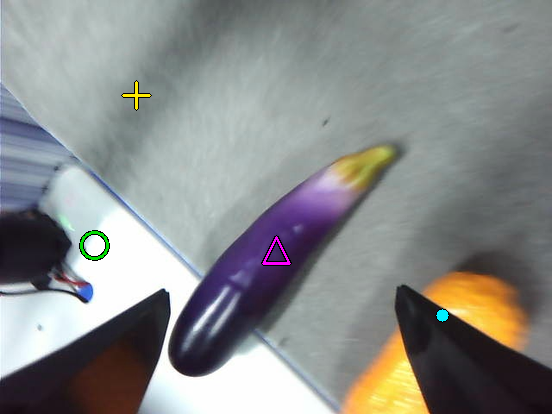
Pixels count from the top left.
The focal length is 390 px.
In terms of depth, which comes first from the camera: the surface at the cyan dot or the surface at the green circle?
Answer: The surface at the cyan dot
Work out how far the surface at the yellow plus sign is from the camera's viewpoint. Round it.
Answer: 34 cm
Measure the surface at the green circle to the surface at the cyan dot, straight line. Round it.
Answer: 33 cm
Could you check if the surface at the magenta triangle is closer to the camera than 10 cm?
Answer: No
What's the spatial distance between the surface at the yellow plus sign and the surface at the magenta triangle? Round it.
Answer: 20 cm
